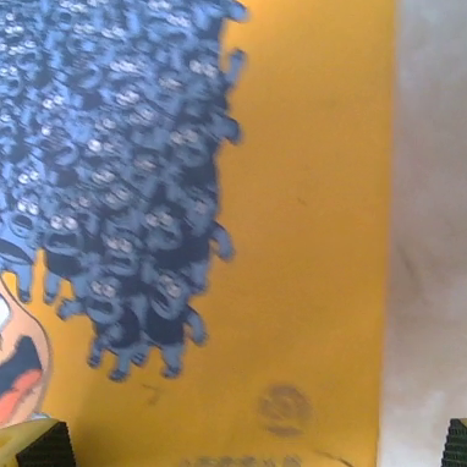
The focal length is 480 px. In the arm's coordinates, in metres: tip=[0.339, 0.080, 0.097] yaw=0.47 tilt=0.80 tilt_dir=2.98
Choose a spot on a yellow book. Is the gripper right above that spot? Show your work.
Yellow book: at (127, 159)
Spot straight below the gripper: (260, 443)
Gap right in the image ≈ -0.021 m
Gap up in the image ≈ 0.056 m
Image right, in the arm's axes = (cos(yaw), sin(yaw)) = (cos(0.47), sin(0.47)) = (0.892, 0.453)
Image up, in the arm's axes = (-sin(yaw), cos(yaw)) = (-0.453, 0.892)
Move = gap right × image right + gap up × image up = -0.021 × (0.892, 0.453) + 0.056 × (-0.453, 0.892) = (-0.044, 0.040) m
New position = tip + move = (0.339, 0.080) + (-0.044, 0.040) = (0.295, 0.120) m
Length of the move = √((-0.044)² + 0.040²) = 0.059 m
Lined up (within 0.02 m)? 0.059 ≥ 0.02, so no
